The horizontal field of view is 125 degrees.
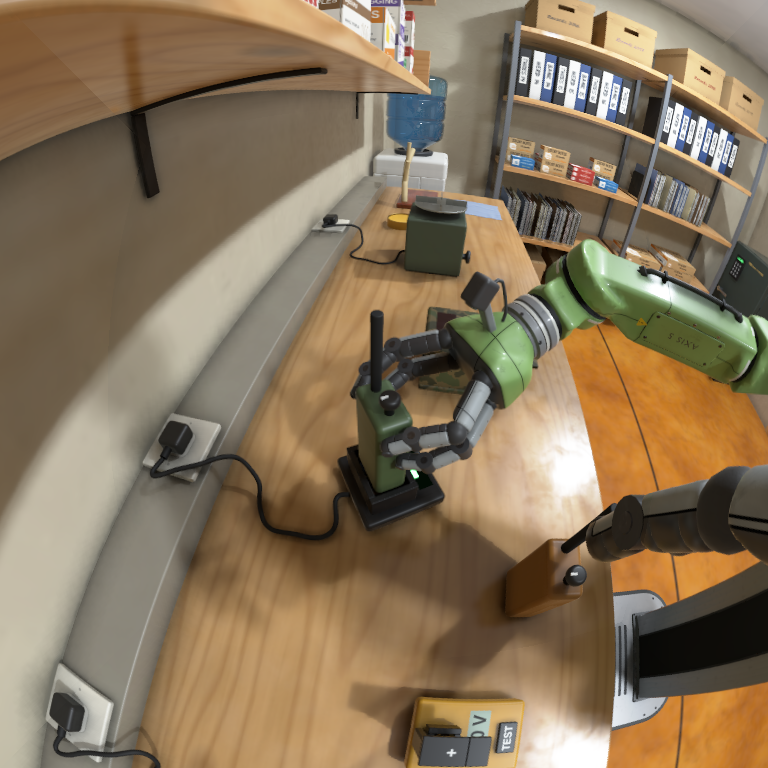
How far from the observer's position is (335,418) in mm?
487

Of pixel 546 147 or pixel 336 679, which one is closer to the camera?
pixel 336 679

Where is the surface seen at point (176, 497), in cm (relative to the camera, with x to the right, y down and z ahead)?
(-23.7, 13.0, 34.0)

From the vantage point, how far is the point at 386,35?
11.96 inches

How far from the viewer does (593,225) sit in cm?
205.8

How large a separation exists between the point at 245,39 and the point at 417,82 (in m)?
0.662

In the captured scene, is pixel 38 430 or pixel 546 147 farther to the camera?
pixel 546 147

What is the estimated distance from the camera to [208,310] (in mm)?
482

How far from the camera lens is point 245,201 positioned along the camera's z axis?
1.687ft

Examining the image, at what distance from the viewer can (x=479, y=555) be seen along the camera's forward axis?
13.95 inches

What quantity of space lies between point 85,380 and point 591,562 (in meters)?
0.599

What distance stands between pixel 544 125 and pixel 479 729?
2.616 metres

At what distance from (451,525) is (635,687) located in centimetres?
98.2

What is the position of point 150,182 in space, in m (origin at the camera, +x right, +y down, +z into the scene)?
(-0.261, -0.226, 0.288)

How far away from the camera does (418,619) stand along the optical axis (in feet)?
1.000

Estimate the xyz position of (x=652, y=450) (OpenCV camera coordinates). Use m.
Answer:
(1.403, 0.348, 1.445)

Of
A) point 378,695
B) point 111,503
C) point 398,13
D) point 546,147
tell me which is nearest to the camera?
point 378,695

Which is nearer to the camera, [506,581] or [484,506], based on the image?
[506,581]

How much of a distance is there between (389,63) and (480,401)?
0.354 m

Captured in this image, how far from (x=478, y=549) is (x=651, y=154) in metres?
2.259

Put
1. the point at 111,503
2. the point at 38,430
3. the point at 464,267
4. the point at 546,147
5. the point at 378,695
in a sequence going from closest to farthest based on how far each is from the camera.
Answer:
the point at 38,430 → the point at 378,695 → the point at 111,503 → the point at 464,267 → the point at 546,147

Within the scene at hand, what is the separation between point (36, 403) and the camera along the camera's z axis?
20.4cm

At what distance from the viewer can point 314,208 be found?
2.775 feet
